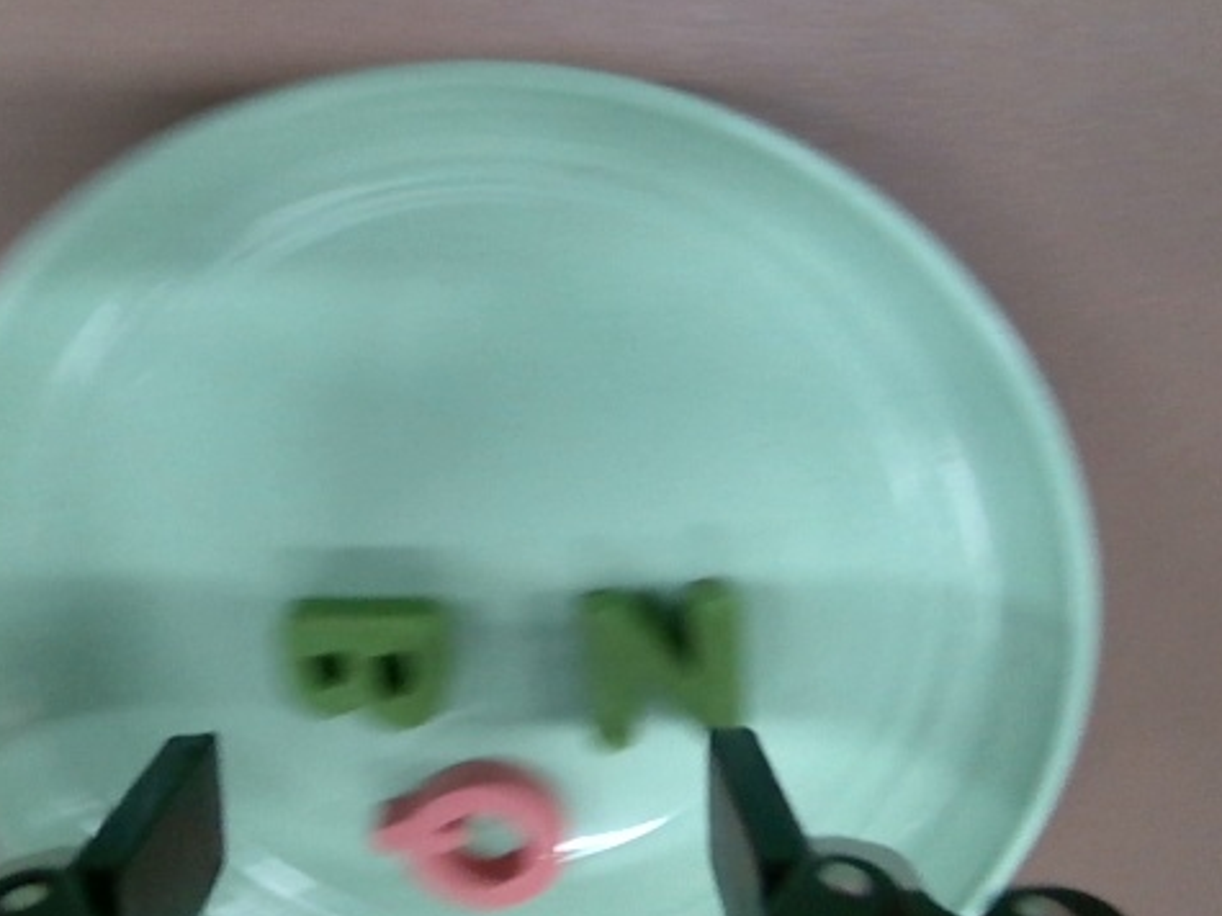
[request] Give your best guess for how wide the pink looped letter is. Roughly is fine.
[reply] Best guess: 3 cm.
